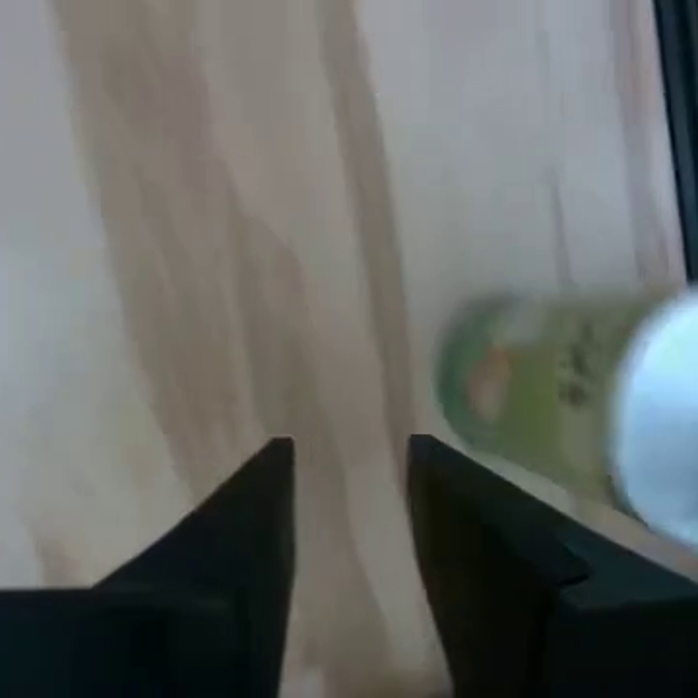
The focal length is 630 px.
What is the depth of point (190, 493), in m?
0.230
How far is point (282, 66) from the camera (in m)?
0.226
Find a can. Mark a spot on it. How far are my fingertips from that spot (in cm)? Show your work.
Where the fingertips would meet: pixel (351, 466), depth ≈ 11.0 cm
Can: pixel (650, 396), depth ≈ 15.5 cm
Ahead = object depth - fingertip depth = 15.5 - 11.0 = 4.5 cm
Right of the fingertips ≈ 7.8 cm
Down from the fingertips ≈ -0.9 cm
Total distance = √(ahead² + right² + down²) = √(4.5² + 7.8² + (-0.9)²) = 9.0 cm
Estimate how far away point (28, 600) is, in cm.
3.5
